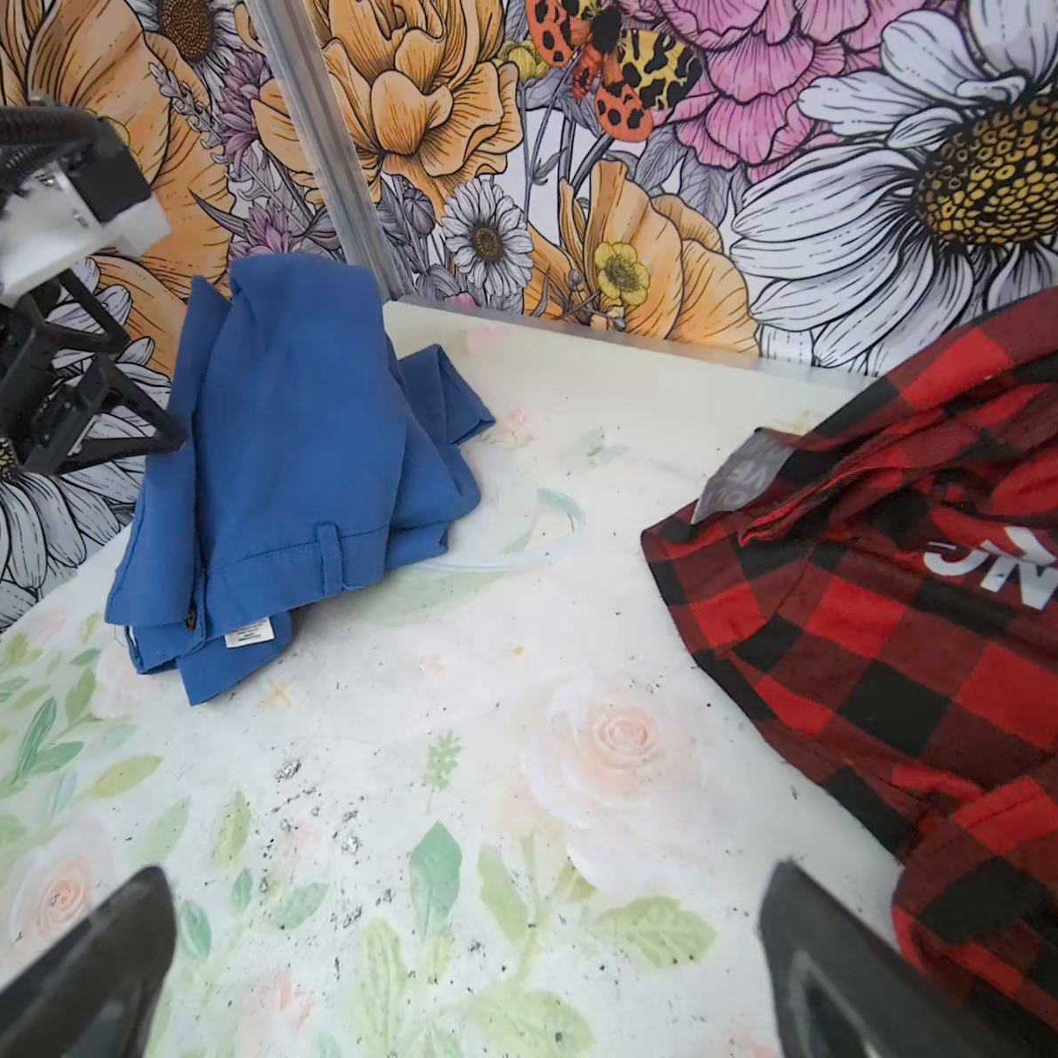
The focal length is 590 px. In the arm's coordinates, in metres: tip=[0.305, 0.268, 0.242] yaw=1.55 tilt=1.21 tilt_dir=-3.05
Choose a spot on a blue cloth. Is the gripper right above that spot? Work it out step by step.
Blue cloth: pixel (315, 487)
Spot straight below the gripper: (605, 1034)
Offset right in the picture ≈ -0.145 m
Offset up in the picture ≈ 0.286 m
Picture right, in the arm's axes = (cos(yaw), sin(yaw)) = (cos(1.55), sin(1.55)) = (0.021, 1.000)
Picture up, in the arm's axes = (-sin(yaw), cos(yaw)) = (-1.000, 0.021)
Move = offset right · picture right + offset up · picture up = -0.145 · (0.021, 1.000) + 0.286 · (-1.000, 0.021) = (-0.289, -0.139) m
Target = tip + move = (0.305, 0.268) + (-0.289, -0.139) = (0.016, 0.129) m
Distance to move = √((-0.289)² + (-0.139)²) = 0.321 m
Lined up (within 0.02 m)? 0.321 ≥ 0.02, so no
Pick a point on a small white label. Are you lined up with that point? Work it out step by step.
Small white label: pixel (256, 633)
Spot straight below the gripper: (605, 1034)
Offset right in the picture ≈ -0.209 m
Offset up in the picture ≈ 0.221 m
Picture right, in the arm's axes = (cos(yaw), sin(yaw)) = (cos(1.55), sin(1.55)) = (0.021, 1.000)
Picture up, in the arm's axes = (-sin(yaw), cos(yaw)) = (-1.000, 0.021)
Move = offset right · picture right + offset up · picture up = -0.209 · (0.021, 1.000) + 0.221 · (-1.000, 0.021) = (-0.225, -0.204) m
Target = tip + move = (0.305, 0.268) + (-0.225, -0.204) = (0.080, 0.064) m
Distance to move = √((-0.225)² + (-0.204)²) = 0.304 m
Lined up (within 0.02 m)? 0.304 ≥ 0.02, so no
